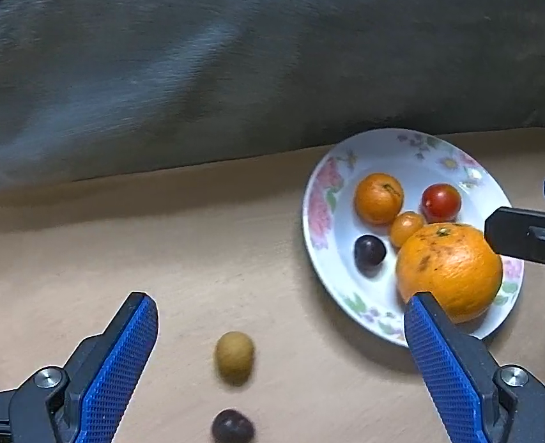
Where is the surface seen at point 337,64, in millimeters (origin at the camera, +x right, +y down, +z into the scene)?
(41, -100, 235)

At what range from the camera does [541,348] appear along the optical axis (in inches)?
10.06

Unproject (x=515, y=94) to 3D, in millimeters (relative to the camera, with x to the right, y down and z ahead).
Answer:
(232, -116, 308)

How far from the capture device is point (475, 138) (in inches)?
13.75

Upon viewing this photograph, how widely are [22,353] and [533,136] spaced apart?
1.721 ft

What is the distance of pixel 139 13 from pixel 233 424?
0.760 ft

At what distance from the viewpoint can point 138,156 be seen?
0.25 m

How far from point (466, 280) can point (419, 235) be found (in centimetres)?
4.8

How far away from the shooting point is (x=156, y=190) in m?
0.29

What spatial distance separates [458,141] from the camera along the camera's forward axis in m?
0.34

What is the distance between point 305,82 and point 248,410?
20.9 cm

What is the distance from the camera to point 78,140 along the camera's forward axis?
8.72 inches

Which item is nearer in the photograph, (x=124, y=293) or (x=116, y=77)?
(x=116, y=77)

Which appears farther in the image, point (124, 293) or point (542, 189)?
point (542, 189)

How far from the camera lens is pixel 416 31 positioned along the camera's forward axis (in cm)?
22.7

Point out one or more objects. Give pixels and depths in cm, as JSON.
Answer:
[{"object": "rough tan longan-like fruit", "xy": [233, 358], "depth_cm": 22.3}]

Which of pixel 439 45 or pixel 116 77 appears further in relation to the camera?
pixel 439 45

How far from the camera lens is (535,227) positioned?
0.12 m
